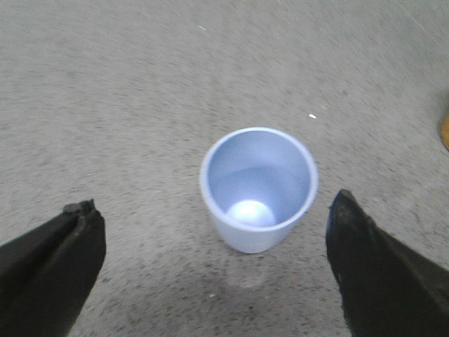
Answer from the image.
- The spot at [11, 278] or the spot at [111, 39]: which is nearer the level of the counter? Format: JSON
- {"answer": "spot at [111, 39]"}
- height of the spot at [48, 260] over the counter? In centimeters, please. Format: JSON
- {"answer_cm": 23.8}
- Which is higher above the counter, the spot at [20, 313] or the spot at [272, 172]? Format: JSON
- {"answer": "spot at [20, 313]"}
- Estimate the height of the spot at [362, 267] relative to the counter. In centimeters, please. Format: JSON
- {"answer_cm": 22.5}
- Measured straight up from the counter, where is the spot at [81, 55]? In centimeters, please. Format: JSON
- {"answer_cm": 0.0}
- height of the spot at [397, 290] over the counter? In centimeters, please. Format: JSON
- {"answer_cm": 23.6}
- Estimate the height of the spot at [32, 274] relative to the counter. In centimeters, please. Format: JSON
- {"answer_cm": 24.1}
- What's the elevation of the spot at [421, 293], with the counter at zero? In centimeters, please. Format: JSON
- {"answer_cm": 24.3}
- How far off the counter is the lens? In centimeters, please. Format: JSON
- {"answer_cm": 31.5}
